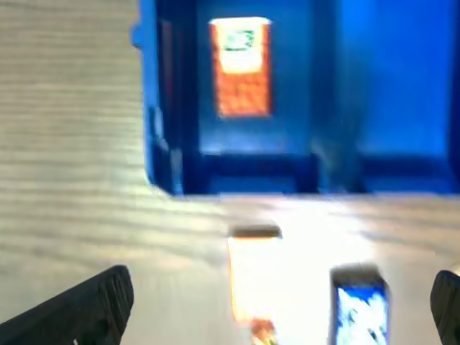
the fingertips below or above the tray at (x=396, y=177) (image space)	Below
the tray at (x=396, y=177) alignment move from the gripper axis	Right by 7.6 centimeters, down by 2.4 centimeters
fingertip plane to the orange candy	13.7 centimeters
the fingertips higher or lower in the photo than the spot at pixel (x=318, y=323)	Higher
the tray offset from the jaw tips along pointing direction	12.6 centimeters
